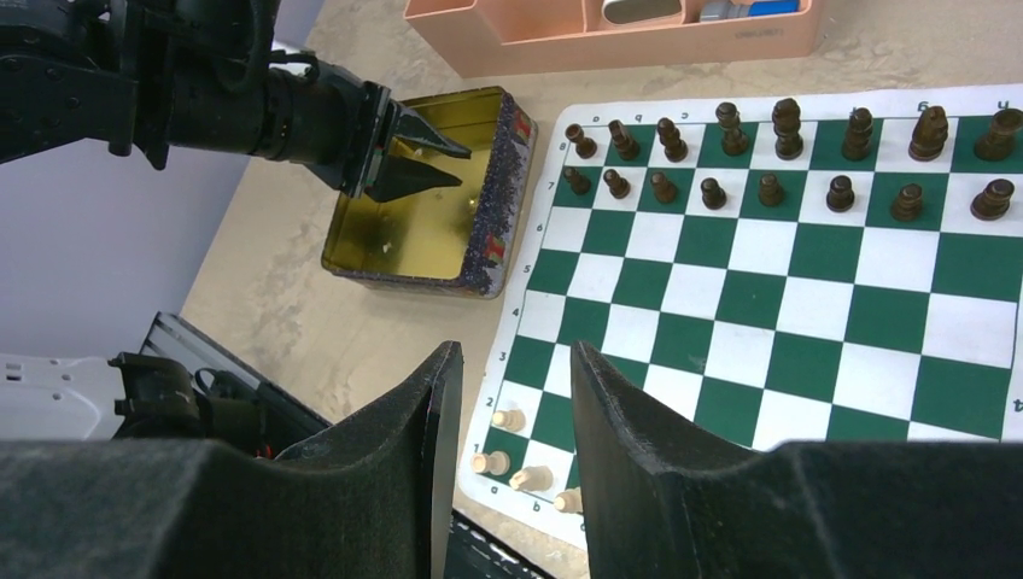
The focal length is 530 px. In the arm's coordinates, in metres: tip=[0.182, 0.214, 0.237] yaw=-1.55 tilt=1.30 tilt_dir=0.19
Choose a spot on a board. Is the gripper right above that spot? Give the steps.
Board: pixel (807, 322)
Where the gripper would land: (697, 429)
Offset right in the image ≈ 0.072 m
Offset up in the image ≈ 0.059 m
Image right, in the arm's axes = (cos(yaw), sin(yaw)) = (cos(-1.55), sin(-1.55)) = (0.021, -1.000)
Image up, in the arm's axes = (-sin(yaw), cos(yaw)) = (1.000, 0.021)
Move = offset right * image right + offset up * image up = 0.072 * (0.021, -1.000) + 0.059 * (1.000, 0.021) = (0.061, -0.071) m
Target = tip + move = (0.182, 0.214) + (0.061, -0.071) = (0.243, 0.143) m
Distance to move = sqrt(0.061^2 + (-0.071)^2) = 0.094 m
Lined up (within 0.02 m)? 0.094 >= 0.02, so no
